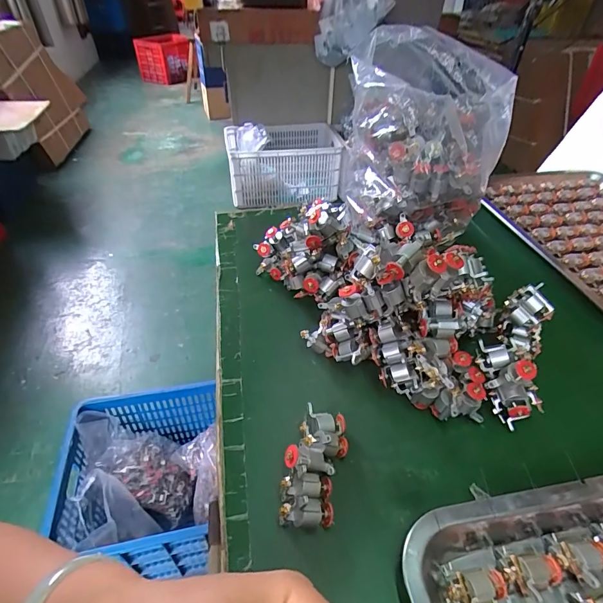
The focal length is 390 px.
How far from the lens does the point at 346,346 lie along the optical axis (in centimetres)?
33.6

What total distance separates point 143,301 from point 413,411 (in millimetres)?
1445

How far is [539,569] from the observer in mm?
230

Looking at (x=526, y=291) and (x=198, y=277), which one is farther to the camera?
(x=198, y=277)

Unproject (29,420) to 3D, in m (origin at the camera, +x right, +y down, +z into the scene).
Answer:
(-0.822, 0.359, 1.194)

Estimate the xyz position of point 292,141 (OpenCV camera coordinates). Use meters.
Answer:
(-0.052, -0.887, 2.188)

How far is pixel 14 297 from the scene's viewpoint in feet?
5.107

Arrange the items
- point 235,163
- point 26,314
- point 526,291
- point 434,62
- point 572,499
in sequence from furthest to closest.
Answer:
point 235,163, point 26,314, point 434,62, point 526,291, point 572,499

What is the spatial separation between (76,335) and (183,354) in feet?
1.314

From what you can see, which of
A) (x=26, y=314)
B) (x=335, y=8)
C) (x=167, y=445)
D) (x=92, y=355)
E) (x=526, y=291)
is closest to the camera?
(x=526, y=291)

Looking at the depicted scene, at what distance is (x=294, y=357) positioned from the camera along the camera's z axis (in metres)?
0.357

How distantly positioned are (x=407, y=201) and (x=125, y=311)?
1.408m

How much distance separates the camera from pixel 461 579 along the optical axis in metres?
0.226

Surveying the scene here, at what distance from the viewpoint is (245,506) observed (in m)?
0.262

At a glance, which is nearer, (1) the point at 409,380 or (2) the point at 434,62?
(1) the point at 409,380

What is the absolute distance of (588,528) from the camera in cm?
25.7

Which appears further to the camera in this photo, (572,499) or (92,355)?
(92,355)

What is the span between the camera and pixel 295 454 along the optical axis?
0.875 feet

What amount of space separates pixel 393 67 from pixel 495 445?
15.25 inches

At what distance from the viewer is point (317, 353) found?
360 millimetres

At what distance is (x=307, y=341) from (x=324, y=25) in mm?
1842

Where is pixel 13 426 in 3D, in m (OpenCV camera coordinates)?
(-0.863, 0.374, 1.181)

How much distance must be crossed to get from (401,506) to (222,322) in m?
0.226
